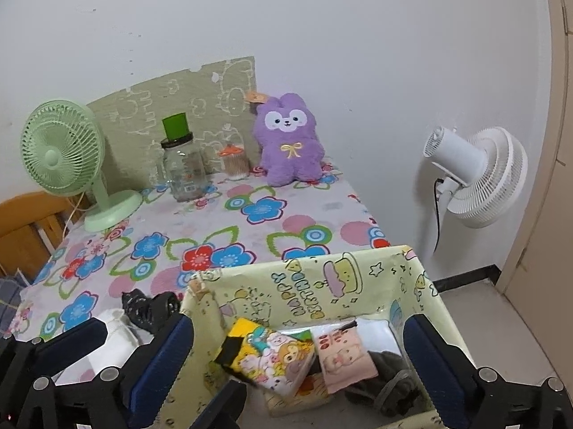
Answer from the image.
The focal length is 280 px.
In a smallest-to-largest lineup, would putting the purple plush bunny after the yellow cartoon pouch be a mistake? No.
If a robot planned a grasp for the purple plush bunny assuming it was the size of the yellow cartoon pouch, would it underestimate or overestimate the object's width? Underestimate.
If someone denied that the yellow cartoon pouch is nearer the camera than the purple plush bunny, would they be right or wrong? Wrong.
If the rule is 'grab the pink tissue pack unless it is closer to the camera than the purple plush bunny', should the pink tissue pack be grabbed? No.
